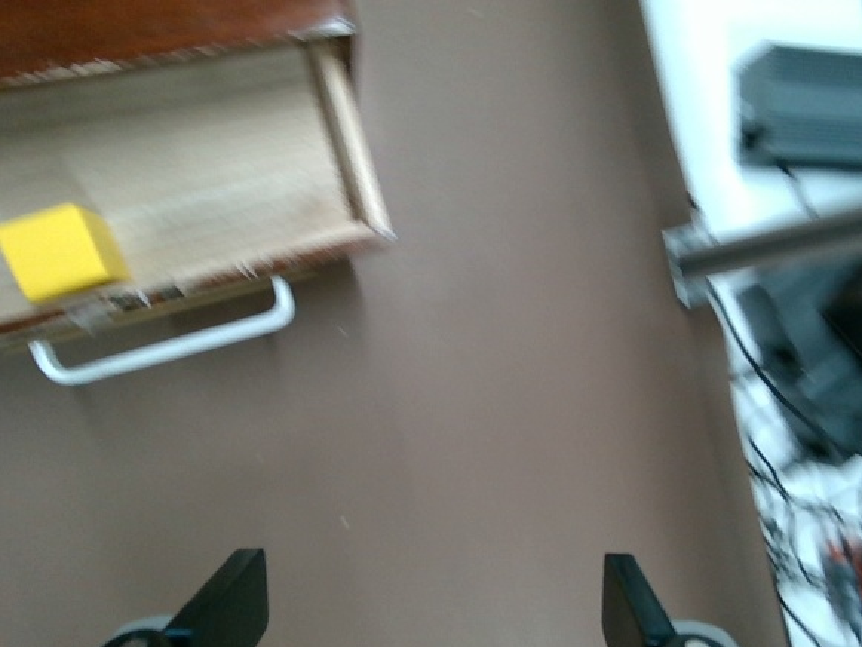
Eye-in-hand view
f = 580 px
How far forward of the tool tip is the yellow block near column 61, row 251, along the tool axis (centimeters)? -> ~21 centimeters
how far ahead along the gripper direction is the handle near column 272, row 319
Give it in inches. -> ~10 inches
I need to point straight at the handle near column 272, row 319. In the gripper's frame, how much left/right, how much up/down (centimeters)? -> Left: 13 centimeters / up: 6 centimeters
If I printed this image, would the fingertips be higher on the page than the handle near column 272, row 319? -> No
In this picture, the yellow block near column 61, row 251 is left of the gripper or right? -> Left
